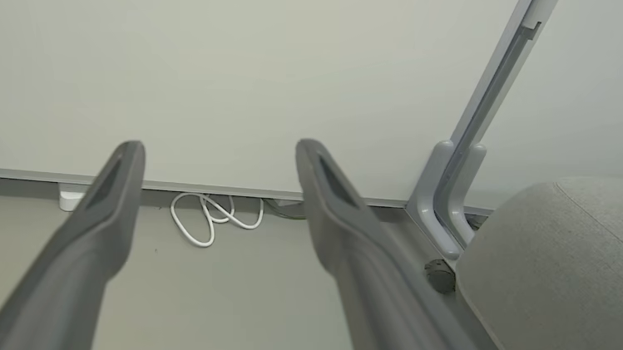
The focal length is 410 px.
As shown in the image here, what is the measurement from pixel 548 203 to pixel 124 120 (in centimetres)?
65.0

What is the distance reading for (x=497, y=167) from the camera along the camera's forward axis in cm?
97.3

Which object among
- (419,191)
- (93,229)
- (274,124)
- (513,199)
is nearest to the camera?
(93,229)

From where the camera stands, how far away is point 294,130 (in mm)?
768

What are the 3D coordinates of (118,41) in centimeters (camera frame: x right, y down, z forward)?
(-29.9, -20.9, 57.9)

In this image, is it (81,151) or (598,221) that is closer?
(598,221)

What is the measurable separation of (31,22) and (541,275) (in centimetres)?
78.7

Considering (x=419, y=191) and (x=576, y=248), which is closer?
(x=576, y=248)

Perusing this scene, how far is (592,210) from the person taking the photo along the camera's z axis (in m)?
0.573

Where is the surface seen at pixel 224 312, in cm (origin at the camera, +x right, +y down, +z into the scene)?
(-14.0, 22.0, 66.8)

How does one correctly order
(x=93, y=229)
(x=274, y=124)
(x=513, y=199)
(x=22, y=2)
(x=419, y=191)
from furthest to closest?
(x=419, y=191), (x=274, y=124), (x=513, y=199), (x=22, y=2), (x=93, y=229)

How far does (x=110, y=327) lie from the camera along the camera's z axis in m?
0.576

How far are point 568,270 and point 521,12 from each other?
0.452 meters

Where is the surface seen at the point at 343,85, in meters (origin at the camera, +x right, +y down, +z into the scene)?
(0.059, -0.162, 0.742)

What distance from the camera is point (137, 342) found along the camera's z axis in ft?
1.894

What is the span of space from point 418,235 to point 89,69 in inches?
30.24

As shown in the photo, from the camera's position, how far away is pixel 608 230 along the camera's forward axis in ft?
1.787

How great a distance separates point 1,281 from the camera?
566 millimetres

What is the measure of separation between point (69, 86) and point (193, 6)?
0.247 meters

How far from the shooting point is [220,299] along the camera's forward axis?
68.6cm

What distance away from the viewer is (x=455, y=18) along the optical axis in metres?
0.725

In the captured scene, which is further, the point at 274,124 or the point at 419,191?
the point at 419,191

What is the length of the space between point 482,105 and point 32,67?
2.719 feet
